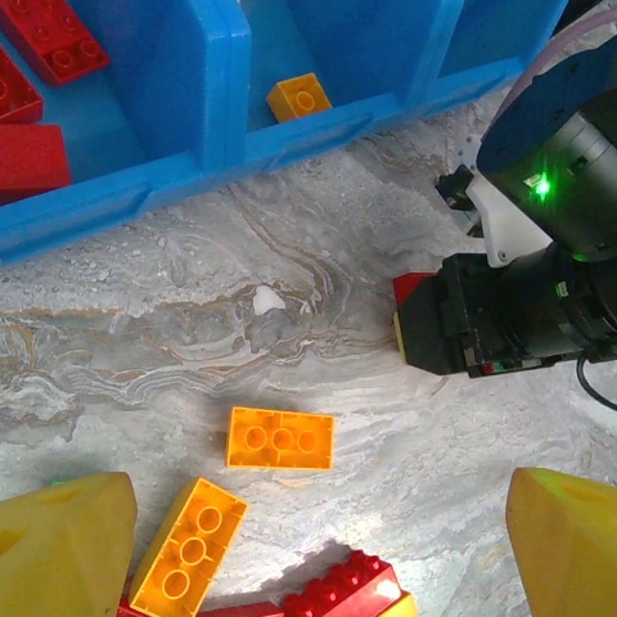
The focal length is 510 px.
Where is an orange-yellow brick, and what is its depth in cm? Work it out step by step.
Pixel: (179, 566)
Endpoints: (156, 537), (216, 567)
Span in the image = √((216 − 156)² + (567 − 537)²) = 67 px
Physical span ≈ 3.4 cm
Depth = focal length × physical span ÷ span in the image = 510 × 3.4 ÷ 67 = 25.9 cm
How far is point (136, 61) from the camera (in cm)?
25.2
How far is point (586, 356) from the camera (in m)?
0.27
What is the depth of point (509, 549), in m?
0.38
